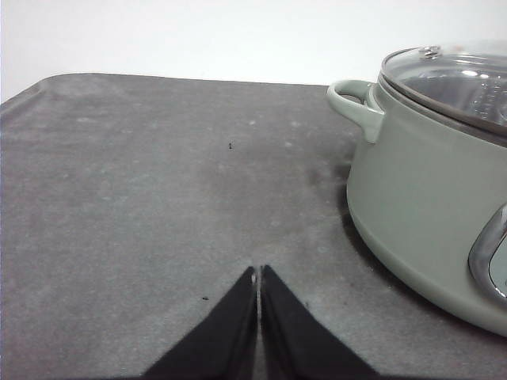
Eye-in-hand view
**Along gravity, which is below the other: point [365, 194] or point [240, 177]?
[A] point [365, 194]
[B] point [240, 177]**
[B] point [240, 177]

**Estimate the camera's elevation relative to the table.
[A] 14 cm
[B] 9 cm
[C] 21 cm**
[C] 21 cm

